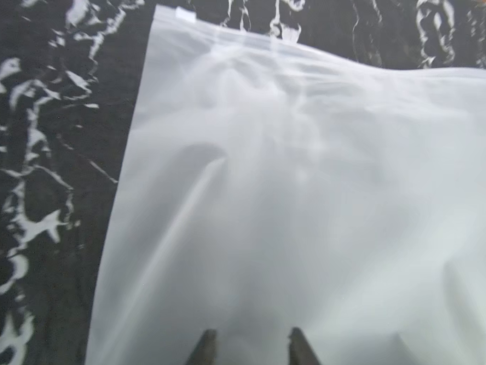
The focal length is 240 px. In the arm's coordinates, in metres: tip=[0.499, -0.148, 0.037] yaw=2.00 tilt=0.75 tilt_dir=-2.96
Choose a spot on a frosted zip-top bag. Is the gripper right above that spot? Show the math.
Frosted zip-top bag: pixel (326, 184)
Where the gripper would land: (242, 327)
Gap right in the picture ≈ 0.047 m
Gap up in the picture ≈ 0.072 m
Picture right, in the arm's axes = (cos(yaw), sin(yaw)) = (cos(2.00), sin(2.00)) = (-0.416, 0.909)
Picture up, in the arm's axes = (-sin(yaw), cos(yaw)) = (-0.909, -0.416)
Move = gap right × picture right + gap up × picture up = 0.047 × (-0.416, 0.909) + 0.072 × (-0.909, -0.416) = (-0.085, 0.013) m
Goal = tip + move = (0.499, -0.148) + (-0.085, 0.013) = (0.414, -0.135) m
Length of the move = √((-0.085)² + 0.013²) = 0.086 m
Lined up (within 0.02 m)? 0.086 ≥ 0.02, so no
